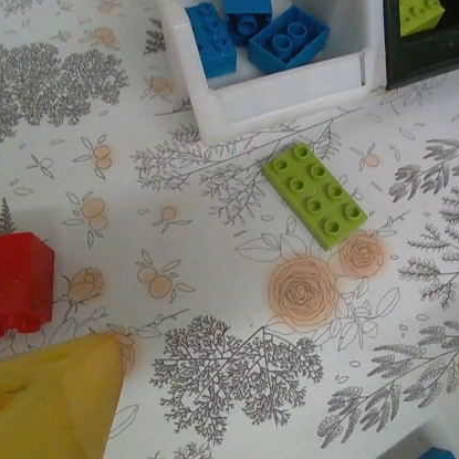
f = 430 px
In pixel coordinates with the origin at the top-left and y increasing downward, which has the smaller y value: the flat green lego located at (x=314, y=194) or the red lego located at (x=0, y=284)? The flat green lego
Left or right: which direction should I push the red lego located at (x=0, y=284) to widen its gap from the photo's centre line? Left
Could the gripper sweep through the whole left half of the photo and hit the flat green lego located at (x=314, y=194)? No
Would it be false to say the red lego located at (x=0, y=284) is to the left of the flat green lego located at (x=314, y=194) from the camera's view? No
